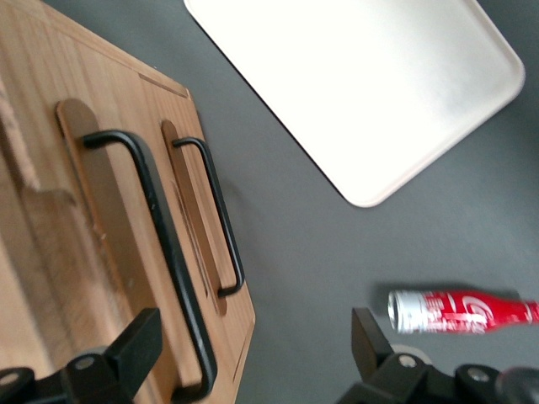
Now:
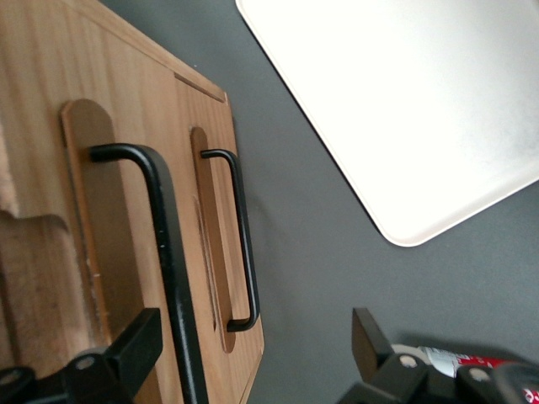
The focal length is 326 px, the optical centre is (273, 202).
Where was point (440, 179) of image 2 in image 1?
[388, 143]
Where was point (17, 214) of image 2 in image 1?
[38, 187]
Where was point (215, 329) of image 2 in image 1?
[207, 296]
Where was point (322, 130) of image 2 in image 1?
[279, 112]
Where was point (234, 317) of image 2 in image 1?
[223, 286]
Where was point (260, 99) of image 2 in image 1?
[220, 91]
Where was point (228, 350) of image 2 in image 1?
[221, 314]
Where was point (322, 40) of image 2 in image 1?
[268, 31]
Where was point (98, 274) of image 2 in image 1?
[105, 235]
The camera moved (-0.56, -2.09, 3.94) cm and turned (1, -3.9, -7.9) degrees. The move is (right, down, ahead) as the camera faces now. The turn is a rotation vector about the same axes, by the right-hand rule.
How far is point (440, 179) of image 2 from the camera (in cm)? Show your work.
In image 1: (388, 143)
Lens distortion: small
With the camera's turn undone = (388, 143) rotated by (-1, 3.9, 7.9) degrees = (420, 166)
Disparity in x = 420 − 440 = -20 px
Pixels from centre = 420 − 273 = 147 px
Depth = (focal length × move right − pixels from centre × move ahead) / disparity = (326 × (-0.56) − 147 × 3.94) / (-20) = (-182.56 − 579.18) / (-20) = -761.74 / (-20) = 38.1 cm
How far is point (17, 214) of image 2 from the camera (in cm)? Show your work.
In image 1: (38, 187)
Lens distortion: small
With the camera's turn undone = (38, 187) rotated by (-1, 3.9, 7.9) degrees = (74, 164)
Disparity in x = 74 − 17 = 57 px
Pixels from centre = 74 − 273 = -199 px
Depth = (focal length × move right − pixels from centre × move ahead) / disparity = (326 × (-0.56) − (-199) × 3.94) / 57 = (-182.56 − (-784.06)) / 57 = 601.5 / 57 = 10.6 cm
